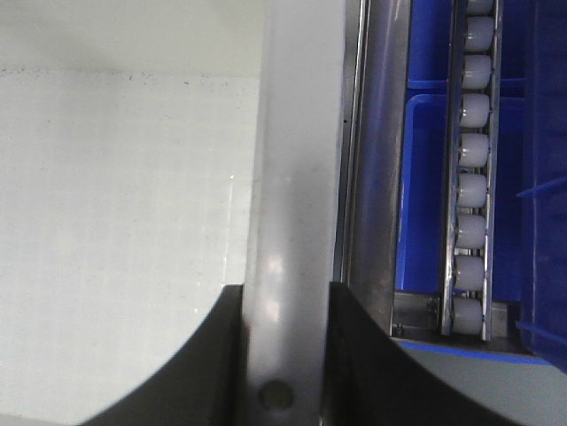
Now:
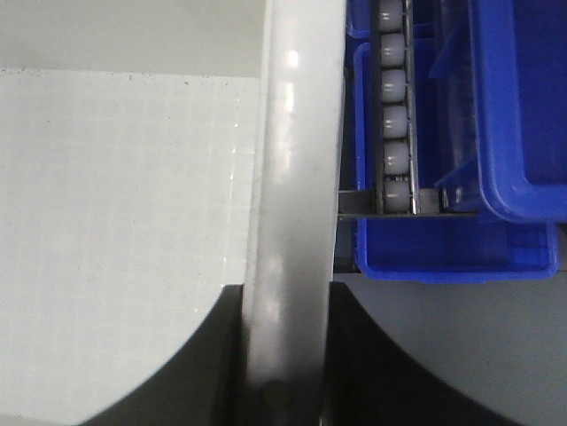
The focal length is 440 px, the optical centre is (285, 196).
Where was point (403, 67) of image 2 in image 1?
[484, 171]
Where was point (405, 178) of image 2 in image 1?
[476, 297]
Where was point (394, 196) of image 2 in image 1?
[462, 316]
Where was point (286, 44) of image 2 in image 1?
moved
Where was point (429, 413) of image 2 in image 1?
on the gripper
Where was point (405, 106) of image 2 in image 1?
[482, 215]
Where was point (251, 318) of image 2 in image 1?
moved
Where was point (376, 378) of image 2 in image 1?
on the gripper
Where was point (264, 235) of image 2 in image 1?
moved
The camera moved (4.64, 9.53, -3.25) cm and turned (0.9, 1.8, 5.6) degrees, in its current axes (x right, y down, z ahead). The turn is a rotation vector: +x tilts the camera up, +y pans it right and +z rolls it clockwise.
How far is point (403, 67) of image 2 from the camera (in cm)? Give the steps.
In image 1: (484, 171)
Lens distortion: small
Corrected for the turn = (484, 171) rotated by (-0.9, -1.8, -5.6) degrees = (464, 160)
Parallax in y = 160 - 67 = 93 px
Pixels from centre = 160 - 196 = -36 px
Depth = (focal length * move down - pixels from centre * move ahead) / parallax = (440 * 9.53 - (-36) * (-3.25)) / 93 = (4193.2 - 117) / 93 = 4076.2 / 93 = 43.8 cm
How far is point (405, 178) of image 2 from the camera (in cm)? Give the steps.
In image 1: (476, 297)
Lens distortion: small
Corrected for the turn = (476, 297) rotated by (-0.9, -1.8, -5.6) degrees = (470, 285)
Parallax in y = 285 - 178 = 107 px
Pixels from centre = 285 - 196 = 89 px
Depth = (focal length * move down - pixels from centre * move ahead) / parallax = (440 * 9.53 - 89 * (-3.25)) / 107 = (4193.2 - (-289.25)) / 107 = 4482.45 / 107 = 41.9 cm
